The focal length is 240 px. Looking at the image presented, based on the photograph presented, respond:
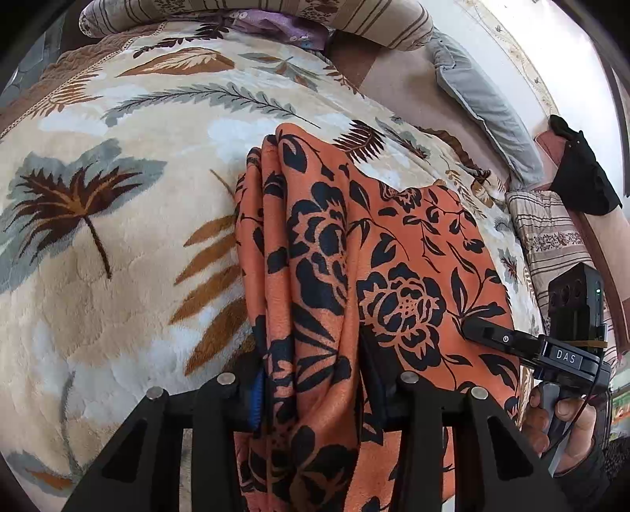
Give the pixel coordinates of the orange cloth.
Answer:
(354, 275)

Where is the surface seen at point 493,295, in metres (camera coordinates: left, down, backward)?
(-0.157, 0.022, -0.169)

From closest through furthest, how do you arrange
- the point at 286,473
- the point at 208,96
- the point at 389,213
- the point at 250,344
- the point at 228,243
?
the point at 286,473 < the point at 250,344 < the point at 228,243 < the point at 389,213 < the point at 208,96

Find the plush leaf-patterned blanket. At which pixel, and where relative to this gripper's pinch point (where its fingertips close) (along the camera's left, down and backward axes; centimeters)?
[117,275], offset (10.1, -3.2, 3.6)

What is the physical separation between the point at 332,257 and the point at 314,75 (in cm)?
44.4

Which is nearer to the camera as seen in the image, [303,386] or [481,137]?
[303,386]

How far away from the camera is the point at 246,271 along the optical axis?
0.364 ft

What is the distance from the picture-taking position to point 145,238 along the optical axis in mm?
111

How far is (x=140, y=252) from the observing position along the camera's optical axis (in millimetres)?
106

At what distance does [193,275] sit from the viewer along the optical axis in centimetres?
11.8

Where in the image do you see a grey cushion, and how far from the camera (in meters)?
(484, 98), 0.370 meters

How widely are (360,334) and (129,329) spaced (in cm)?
11.0

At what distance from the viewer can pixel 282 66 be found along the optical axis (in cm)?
30.7

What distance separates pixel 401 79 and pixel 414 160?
0.901 ft

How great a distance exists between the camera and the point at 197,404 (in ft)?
0.20

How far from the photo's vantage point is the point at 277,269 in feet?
0.32

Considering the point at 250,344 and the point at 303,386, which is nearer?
the point at 303,386

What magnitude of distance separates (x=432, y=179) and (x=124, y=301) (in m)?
0.44

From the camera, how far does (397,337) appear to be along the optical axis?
127 mm

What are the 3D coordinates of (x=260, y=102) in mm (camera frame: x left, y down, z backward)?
(63, -195, -228)
